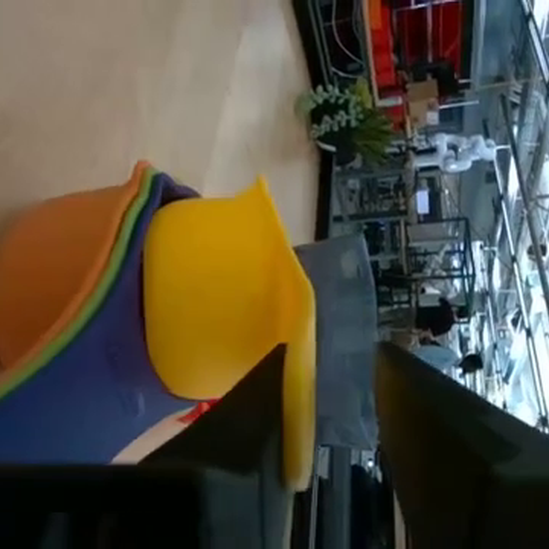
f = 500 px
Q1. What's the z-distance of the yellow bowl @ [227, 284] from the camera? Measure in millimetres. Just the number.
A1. 135

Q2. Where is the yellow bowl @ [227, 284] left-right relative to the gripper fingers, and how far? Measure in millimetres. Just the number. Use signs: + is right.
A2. -27

